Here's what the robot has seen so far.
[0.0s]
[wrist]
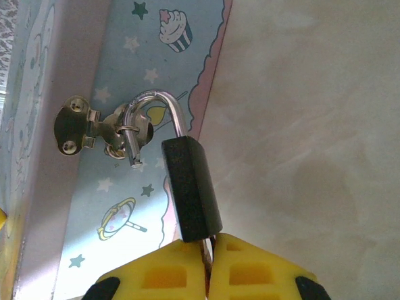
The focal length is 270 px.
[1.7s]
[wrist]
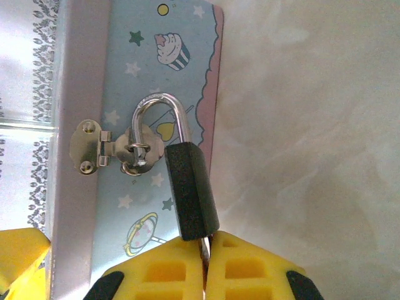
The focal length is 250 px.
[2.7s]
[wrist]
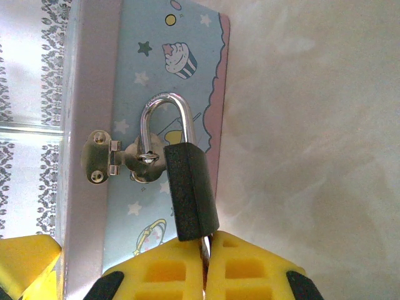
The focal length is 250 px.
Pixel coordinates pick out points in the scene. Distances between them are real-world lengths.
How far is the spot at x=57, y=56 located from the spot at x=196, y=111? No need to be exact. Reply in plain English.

About 495 mm, straight-line.

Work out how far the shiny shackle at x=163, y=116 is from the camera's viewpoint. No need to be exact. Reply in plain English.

It's 114 mm away.

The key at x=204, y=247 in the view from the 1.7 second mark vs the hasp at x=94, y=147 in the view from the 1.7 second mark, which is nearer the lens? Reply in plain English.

The key is closer.

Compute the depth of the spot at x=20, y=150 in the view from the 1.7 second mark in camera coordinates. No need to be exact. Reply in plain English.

Close to 655 mm.

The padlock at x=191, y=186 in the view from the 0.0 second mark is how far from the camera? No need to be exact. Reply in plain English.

Somewhere near 73 mm.

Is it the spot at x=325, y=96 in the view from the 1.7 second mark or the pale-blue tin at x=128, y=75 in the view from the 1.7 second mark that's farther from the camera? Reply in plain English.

The pale-blue tin at x=128, y=75 in the view from the 1.7 second mark.

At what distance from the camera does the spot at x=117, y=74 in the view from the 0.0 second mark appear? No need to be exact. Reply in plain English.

Around 100 mm.

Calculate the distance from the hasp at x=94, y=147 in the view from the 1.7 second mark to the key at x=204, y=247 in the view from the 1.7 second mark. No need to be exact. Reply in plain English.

Around 59 mm, point to point.

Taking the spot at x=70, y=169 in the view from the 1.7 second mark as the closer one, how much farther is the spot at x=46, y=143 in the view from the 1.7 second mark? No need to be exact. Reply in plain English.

It's 601 mm farther away.

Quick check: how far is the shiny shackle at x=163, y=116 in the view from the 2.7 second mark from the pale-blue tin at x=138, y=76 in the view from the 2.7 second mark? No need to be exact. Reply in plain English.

Around 21 mm.

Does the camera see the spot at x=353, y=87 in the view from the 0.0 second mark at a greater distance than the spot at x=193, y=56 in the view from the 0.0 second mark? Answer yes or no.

No

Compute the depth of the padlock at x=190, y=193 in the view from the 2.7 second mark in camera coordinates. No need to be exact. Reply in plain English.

I'd say 73 mm.

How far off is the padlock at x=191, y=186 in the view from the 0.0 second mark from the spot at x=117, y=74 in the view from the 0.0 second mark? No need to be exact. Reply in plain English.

Roughly 55 mm in a straight line.

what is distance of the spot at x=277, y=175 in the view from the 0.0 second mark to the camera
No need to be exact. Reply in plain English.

It's 107 mm away.

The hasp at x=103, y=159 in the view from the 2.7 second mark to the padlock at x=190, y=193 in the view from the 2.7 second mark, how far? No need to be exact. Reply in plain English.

Straight line: 48 mm.

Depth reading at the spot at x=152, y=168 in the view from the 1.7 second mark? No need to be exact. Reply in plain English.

118 mm or so.

